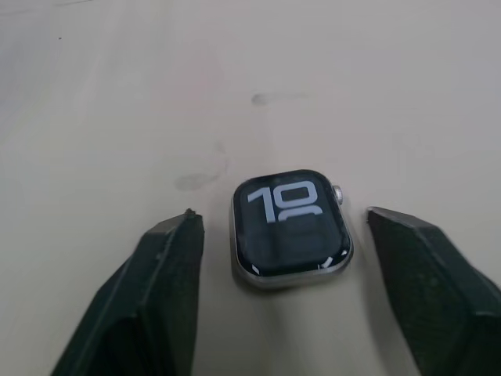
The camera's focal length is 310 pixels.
Query: What's the distance to the watch from the camera position?
A. 17.3cm
B. 8.7cm
C. 12.3cm
D. 24.4cm
Result: B.
Query: Is the watch's width under 1cm?
A. No
B. Yes
Result: A.
